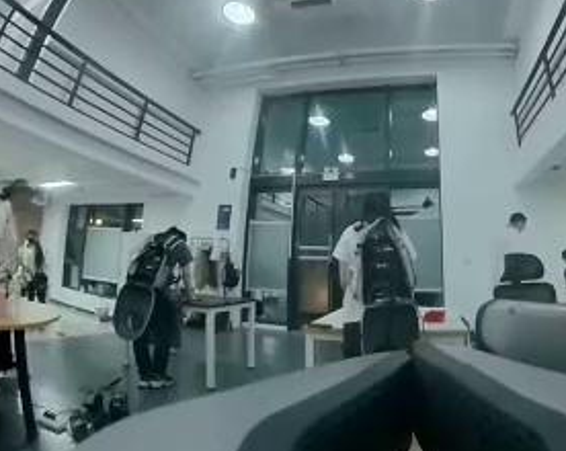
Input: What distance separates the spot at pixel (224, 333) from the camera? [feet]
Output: 16.2ft from the camera.
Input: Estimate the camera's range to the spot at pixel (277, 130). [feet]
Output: 19.6ft, roughly.
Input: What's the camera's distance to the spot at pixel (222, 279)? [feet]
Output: 17.3ft or so.
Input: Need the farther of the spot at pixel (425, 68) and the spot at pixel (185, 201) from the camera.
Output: It would be the spot at pixel (185, 201).
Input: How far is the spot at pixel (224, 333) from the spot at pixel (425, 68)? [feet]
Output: They're about 18.0ft apart.
